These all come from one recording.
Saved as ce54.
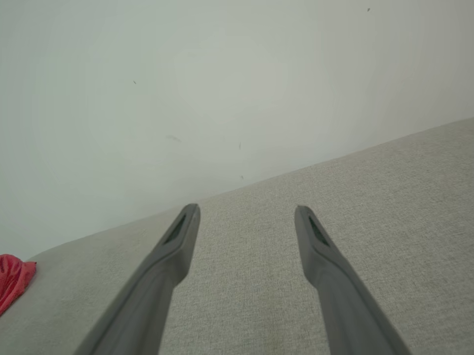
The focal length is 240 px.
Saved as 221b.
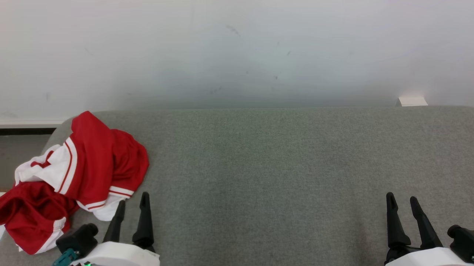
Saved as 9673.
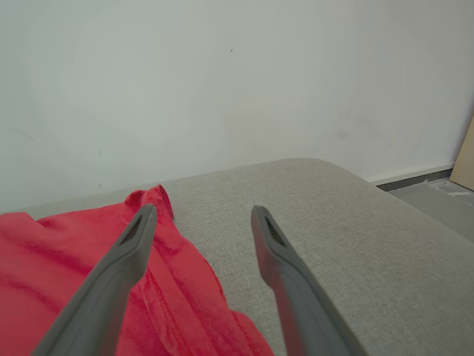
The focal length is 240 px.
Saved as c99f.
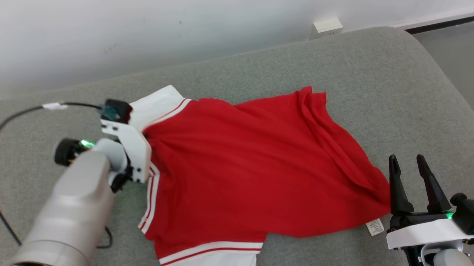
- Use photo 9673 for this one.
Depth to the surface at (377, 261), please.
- 24.3 cm
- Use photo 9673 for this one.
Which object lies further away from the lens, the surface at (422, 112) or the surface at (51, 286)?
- the surface at (422, 112)
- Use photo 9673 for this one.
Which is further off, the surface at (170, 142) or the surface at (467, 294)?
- the surface at (170, 142)
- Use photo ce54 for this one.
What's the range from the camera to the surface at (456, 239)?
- 18.7 cm
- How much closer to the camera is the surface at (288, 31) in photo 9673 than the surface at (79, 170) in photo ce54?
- 11.8 cm
